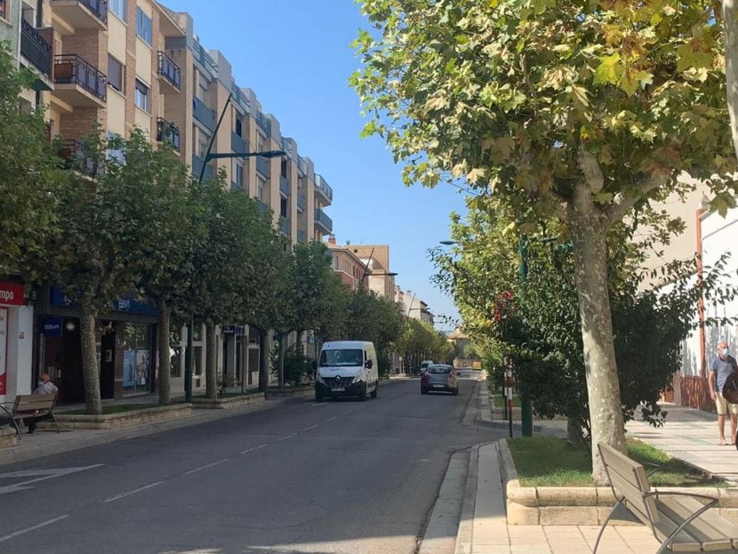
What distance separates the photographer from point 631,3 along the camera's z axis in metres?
5.39

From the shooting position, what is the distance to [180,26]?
40671mm

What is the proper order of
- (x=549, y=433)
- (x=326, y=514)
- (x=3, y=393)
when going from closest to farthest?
(x=326, y=514), (x=549, y=433), (x=3, y=393)

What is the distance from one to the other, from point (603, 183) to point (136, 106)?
28785 millimetres

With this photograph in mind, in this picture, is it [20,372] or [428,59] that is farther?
[20,372]

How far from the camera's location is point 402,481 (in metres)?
12.1

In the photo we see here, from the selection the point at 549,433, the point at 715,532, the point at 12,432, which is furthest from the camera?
the point at 549,433

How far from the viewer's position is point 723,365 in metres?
14.6

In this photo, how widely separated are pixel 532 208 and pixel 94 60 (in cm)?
2421

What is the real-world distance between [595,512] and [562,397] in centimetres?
291

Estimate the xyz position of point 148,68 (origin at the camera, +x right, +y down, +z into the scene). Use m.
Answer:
(-9.57, -9.09, 36.51)

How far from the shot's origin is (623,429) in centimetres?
888

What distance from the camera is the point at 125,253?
19.6 m

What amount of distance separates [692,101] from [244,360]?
46.2 meters

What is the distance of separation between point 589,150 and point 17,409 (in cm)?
1285

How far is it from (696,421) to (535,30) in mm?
15433

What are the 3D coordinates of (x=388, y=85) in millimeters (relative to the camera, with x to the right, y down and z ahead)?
(220, -2218, 9882)

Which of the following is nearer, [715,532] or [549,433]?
[715,532]

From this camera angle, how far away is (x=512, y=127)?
8.04 metres

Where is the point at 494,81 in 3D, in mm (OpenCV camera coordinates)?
(1202, -1874, 8210)

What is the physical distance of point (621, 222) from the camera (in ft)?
39.5

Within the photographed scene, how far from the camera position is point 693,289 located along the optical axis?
35.2 feet

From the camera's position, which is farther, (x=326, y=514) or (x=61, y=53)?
(x=61, y=53)
